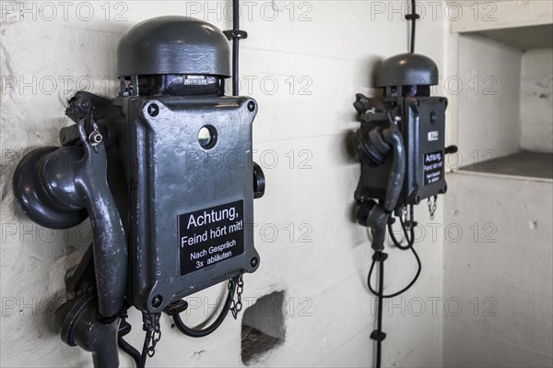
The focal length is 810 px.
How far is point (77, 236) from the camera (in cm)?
122.4
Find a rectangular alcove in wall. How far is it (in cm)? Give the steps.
Location: (506, 101)
Endpoints: (506, 28), (508, 175)
Apparent size = √((508 - 506)² + (175 - 28)²) = 147 px
Actual size ≈ 41.0 cm
Distance from the camera = focal length × actual size / apparent size = 810 × 41.0 / 147 = 225.9 cm
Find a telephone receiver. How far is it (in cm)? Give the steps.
Location: (377, 156)
Endpoints: (379, 250), (382, 113)
Apparent size = √((382 - 379)² + (250 - 113)²) = 137 px
Actual size ≈ 27.6 cm
Distance from the camera = focal length × actual size / apparent size = 810 × 27.6 / 137 = 163.2 cm
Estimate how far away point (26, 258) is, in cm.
117.3
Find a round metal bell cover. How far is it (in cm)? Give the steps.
Location: (173, 48)
Endpoints: (117, 50), (229, 48)
Apparent size = √((229 - 117)² + (50 - 48)²) = 112 px
Actual size ≈ 15.5 cm
Distance from the camera = focal length × actual size / apparent size = 810 × 15.5 / 112 = 112.1 cm
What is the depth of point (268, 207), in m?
1.50
